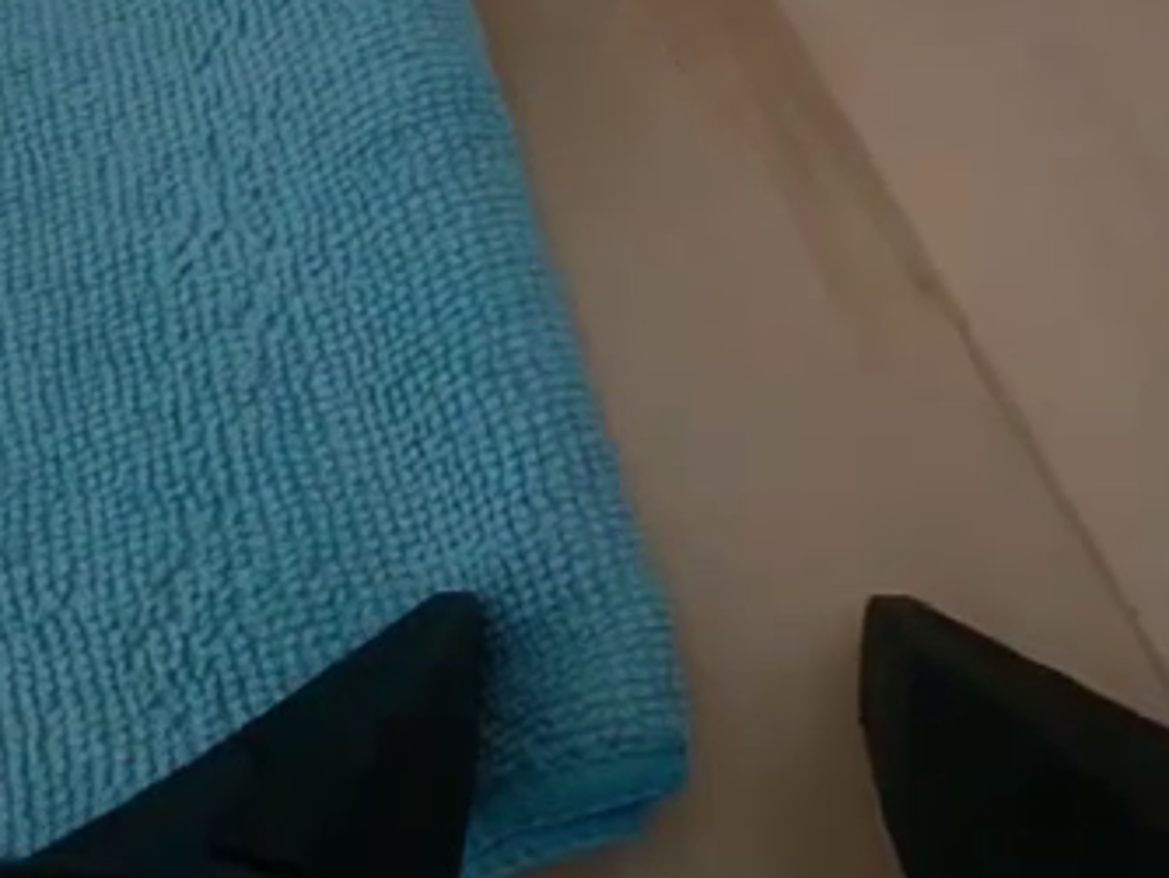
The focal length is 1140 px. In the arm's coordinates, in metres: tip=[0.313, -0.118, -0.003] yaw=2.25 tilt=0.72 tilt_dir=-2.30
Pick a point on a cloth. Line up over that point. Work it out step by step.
Cloth: at (22, 376)
Spot straight below the gripper: (691, 661)
Gap right in the picture ≈ -0.070 m
Gap up in the picture ≈ 0.030 m
Picture right, in the arm's axes = (cos(yaw), sin(yaw)) = (cos(2.25), sin(2.25)) = (-0.628, 0.778)
Picture up, in the arm's axes = (-sin(yaw), cos(yaw)) = (-0.778, -0.628)
Move = gap right × picture right + gap up × picture up = -0.070 × (-0.628, 0.778) + 0.030 × (-0.778, -0.628) = (0.021, -0.073) m
New position = tip + move = (0.313, -0.118) + (0.021, -0.073) = (0.334, -0.191) m
Length of the move = √(0.021² + (-0.073)²) = 0.076 m
Lined up already (within 0.02 m)? 0.076 ≥ 0.02, so no
